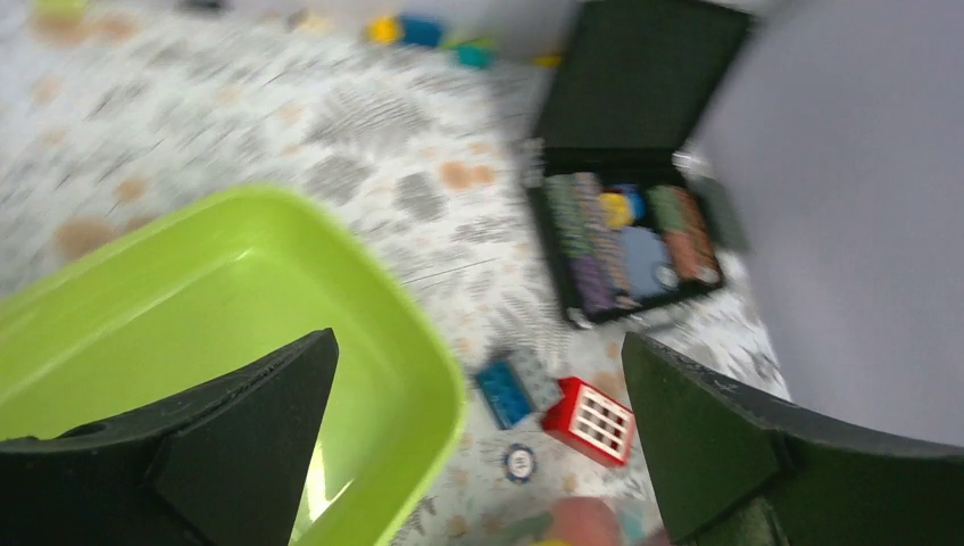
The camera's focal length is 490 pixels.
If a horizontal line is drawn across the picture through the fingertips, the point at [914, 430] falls below it.
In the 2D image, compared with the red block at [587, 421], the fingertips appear higher.
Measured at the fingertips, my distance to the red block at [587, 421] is 41.6 centimeters.
